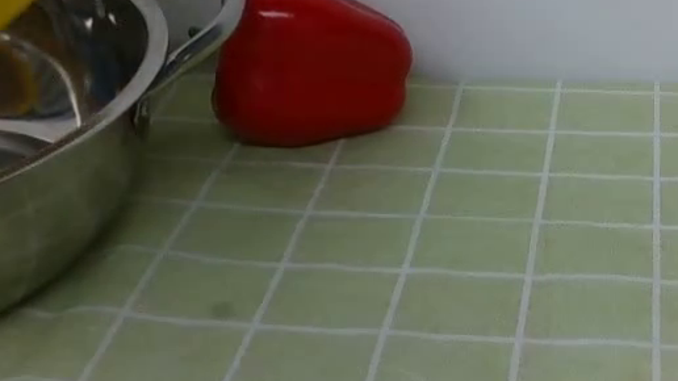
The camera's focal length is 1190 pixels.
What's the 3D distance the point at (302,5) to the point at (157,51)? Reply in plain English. The point at (302,5) and the point at (157,51) are 0.089 m apart.
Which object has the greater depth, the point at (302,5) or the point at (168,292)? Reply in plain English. As for the point at (302,5) and the point at (168,292), the farther away is the point at (302,5).
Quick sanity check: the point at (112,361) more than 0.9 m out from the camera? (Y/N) N
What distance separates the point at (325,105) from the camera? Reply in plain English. From the lens, the point at (325,105) is about 0.533 m away.
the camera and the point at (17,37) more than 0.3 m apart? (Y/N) Y
